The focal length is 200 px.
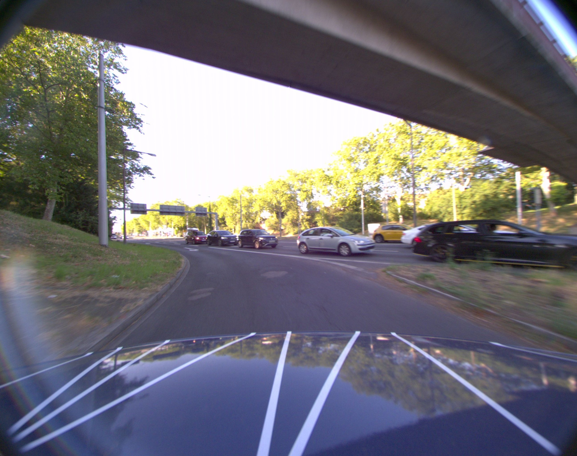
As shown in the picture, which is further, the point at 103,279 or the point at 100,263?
the point at 100,263

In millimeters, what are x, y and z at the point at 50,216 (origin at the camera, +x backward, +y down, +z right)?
(-14920, -1015, -17613)

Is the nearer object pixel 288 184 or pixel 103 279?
pixel 103 279

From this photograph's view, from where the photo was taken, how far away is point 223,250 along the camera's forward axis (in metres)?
16.0

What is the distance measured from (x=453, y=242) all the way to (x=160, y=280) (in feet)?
30.2

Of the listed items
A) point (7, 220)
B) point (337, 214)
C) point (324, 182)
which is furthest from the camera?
point (337, 214)

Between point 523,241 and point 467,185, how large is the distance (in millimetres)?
44198

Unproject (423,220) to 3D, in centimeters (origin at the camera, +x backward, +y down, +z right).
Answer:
(-4122, -192, 2729)

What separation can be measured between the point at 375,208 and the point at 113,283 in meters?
51.6

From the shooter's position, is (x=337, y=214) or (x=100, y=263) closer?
(x=100, y=263)

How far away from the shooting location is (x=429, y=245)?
715cm

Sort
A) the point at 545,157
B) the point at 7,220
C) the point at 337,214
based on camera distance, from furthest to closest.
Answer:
the point at 337,214
the point at 545,157
the point at 7,220

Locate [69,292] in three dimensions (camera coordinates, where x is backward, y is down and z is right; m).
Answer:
(-4.14, 1.27, -4.50)

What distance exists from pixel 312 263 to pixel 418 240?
4.06m

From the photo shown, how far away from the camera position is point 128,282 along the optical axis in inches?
221

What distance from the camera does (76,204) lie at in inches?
770

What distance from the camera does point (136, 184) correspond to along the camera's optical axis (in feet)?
87.9

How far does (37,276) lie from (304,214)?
64.2 metres

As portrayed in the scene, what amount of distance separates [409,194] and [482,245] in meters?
42.3

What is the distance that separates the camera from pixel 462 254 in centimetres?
638

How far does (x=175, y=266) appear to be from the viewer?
843cm

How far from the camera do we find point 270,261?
32.2 feet

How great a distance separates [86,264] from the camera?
7069 mm
